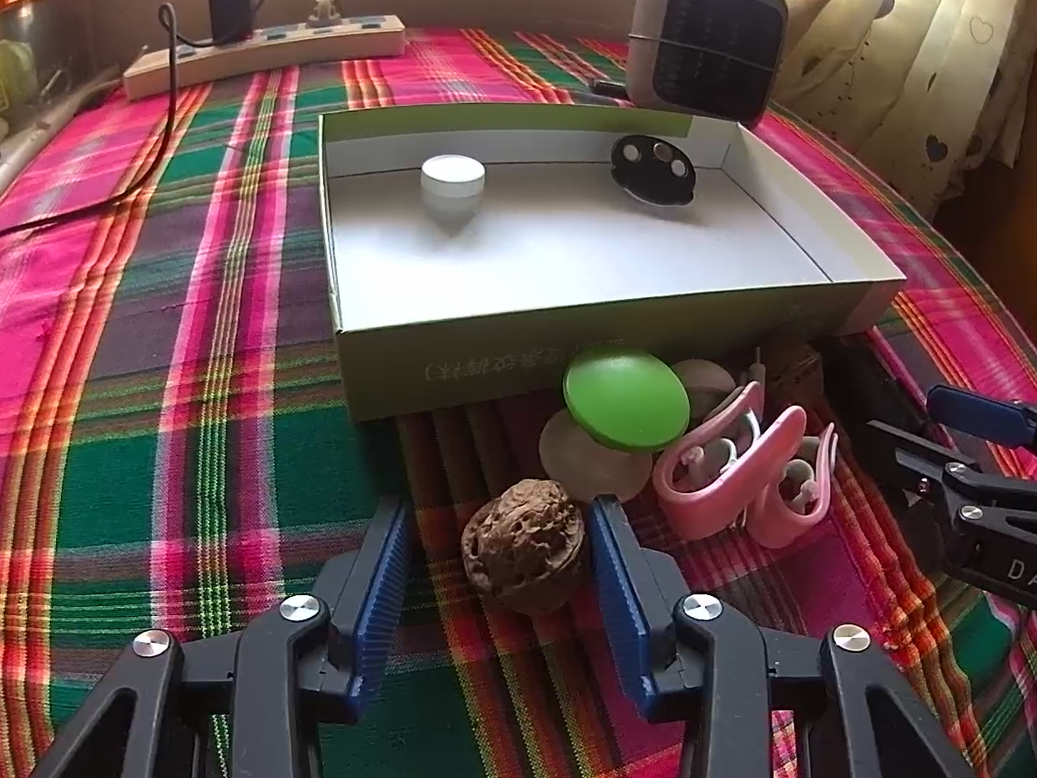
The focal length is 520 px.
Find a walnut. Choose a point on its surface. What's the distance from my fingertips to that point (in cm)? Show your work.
Where the fingertips would meet: at (496, 511), depth ≈ 13.1 cm
Walnut: at (523, 547), depth ≈ 10.1 cm
Forward = object depth - fingertip depth = 10.1 - 13.1 = -3.0 cm
Right of the fingertips ≈ 0.5 cm
Down from the fingertips ≈ 0.0 cm
Distance = √(forward² + right² + down²) = √((-3.0)² + 0.5² + 0.0²) = 3.0 cm
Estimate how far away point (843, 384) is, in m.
0.174
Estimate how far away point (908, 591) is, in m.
0.122
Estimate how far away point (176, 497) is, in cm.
12.1
